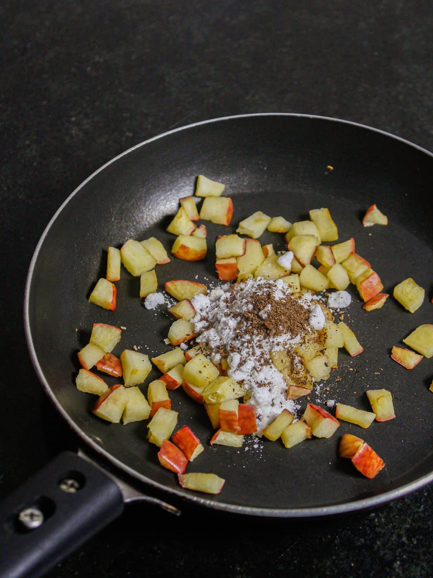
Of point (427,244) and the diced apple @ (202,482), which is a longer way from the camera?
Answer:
Point (427,244).
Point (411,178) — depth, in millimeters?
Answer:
548 millimeters.
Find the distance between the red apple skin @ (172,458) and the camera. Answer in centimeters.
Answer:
43.4 centimeters.
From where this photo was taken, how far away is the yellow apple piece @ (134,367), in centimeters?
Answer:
46.2 centimeters.
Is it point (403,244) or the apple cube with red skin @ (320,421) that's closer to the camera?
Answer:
The apple cube with red skin @ (320,421).
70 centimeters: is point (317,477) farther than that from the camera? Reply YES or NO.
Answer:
NO.
